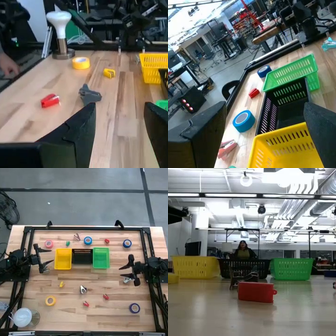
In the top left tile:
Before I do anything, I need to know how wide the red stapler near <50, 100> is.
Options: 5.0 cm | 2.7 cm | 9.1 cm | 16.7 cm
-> 2.7 cm
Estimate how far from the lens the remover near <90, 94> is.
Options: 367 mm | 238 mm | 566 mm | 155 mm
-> 367 mm
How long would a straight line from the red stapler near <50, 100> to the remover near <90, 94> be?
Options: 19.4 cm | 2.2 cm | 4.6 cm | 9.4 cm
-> 9.4 cm
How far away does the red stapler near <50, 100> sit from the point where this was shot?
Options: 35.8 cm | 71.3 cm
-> 35.8 cm
